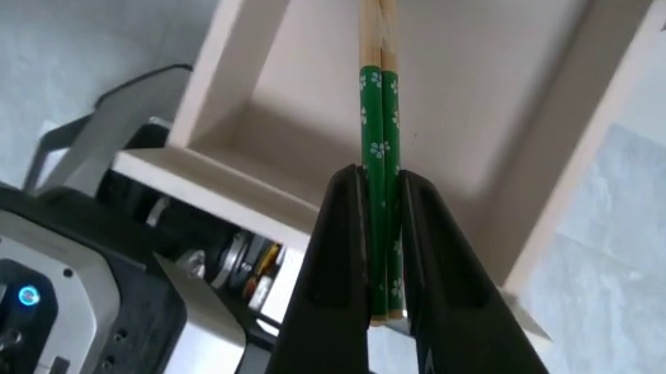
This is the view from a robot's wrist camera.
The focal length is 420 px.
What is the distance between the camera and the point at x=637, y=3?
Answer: 36.7 cm
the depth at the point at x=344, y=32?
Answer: 49.8 cm
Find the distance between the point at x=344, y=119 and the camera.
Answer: 50.9 cm
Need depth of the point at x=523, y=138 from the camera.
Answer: 48.3 cm
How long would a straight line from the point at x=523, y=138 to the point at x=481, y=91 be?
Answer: 7.5 cm
